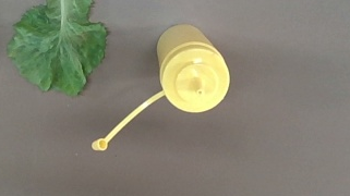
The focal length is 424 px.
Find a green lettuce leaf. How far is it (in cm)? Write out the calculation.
Position in the image: (59, 38)
Endpoints: (30, 9), (104, 55)
Span in pixels = sqrt((104 - 30)**2 + (55 - 9)**2) = 87 px
True span ~ 11.0 cm
Depth = focal length * true span / span in pixels = 424 * 11.0 / 87 = 53.6 cm
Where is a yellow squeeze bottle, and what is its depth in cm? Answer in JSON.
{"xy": [191, 68], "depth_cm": 37.2}
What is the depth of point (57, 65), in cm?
53.6
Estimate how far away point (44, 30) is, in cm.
52.5
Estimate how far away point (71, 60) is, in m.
0.531
